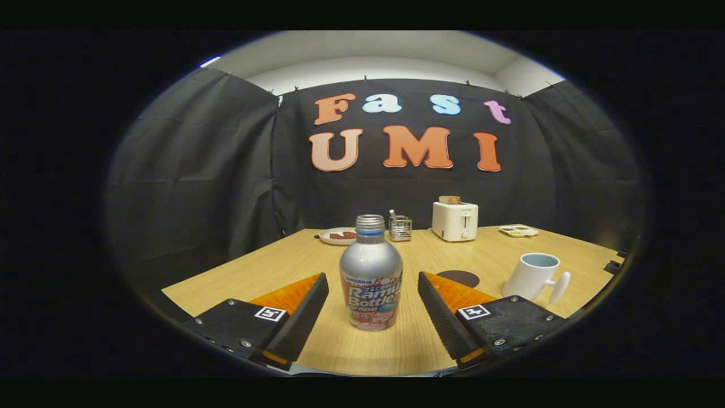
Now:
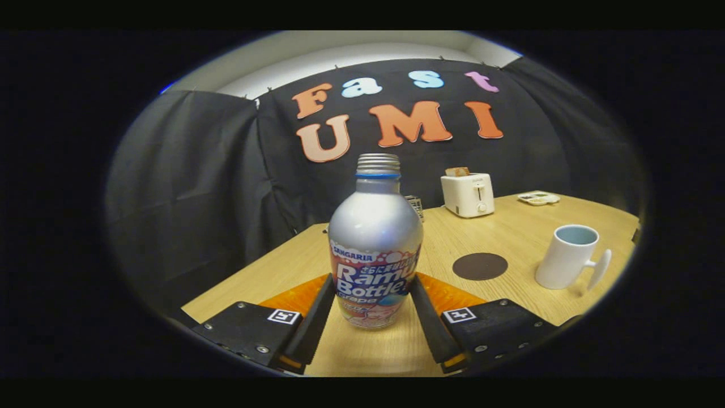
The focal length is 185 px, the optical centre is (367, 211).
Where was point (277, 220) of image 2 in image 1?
[268, 219]
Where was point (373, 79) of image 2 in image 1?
[396, 97]
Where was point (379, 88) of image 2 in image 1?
[399, 108]
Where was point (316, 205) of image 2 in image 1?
[310, 211]
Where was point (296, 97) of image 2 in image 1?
[319, 102]
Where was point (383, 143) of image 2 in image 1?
[388, 162]
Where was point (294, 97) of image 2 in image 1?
[317, 102]
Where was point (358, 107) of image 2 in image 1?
[374, 124]
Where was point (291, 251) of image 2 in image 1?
[284, 249]
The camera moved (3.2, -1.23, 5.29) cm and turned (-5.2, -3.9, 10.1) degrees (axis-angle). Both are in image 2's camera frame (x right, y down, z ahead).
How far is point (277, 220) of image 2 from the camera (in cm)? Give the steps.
Match in image 1: (268, 219)
Lens distortion: too large to triangulate
Estimated depth ≈ 112.2 cm
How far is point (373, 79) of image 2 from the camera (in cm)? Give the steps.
Match in image 1: (396, 97)
Lens distortion: too large to triangulate
Estimated depth ≈ 81.5 cm
